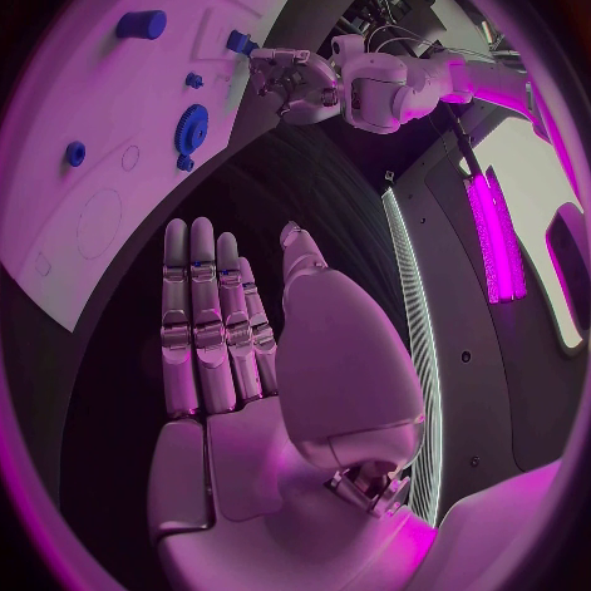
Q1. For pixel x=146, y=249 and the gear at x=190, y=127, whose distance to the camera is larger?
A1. Pixel x=146, y=249.

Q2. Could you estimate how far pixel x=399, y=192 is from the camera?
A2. Around 229 cm.

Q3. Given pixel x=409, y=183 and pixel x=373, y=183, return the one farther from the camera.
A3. Pixel x=373, y=183.

